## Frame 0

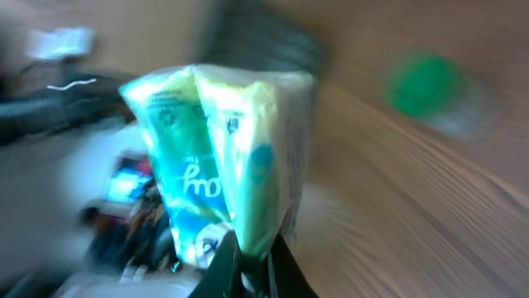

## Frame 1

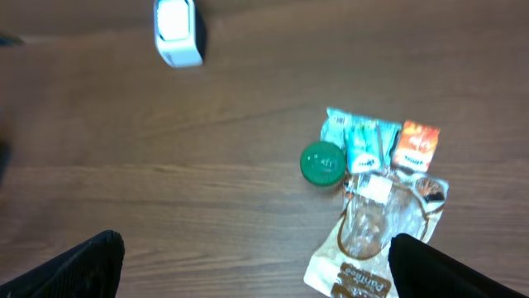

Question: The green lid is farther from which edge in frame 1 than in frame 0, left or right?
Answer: Right.

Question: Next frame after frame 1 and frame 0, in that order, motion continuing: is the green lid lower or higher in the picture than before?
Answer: Higher.

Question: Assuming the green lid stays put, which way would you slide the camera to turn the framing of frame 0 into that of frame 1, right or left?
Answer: Right.

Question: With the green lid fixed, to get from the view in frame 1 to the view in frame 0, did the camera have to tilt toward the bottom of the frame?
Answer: Yes.

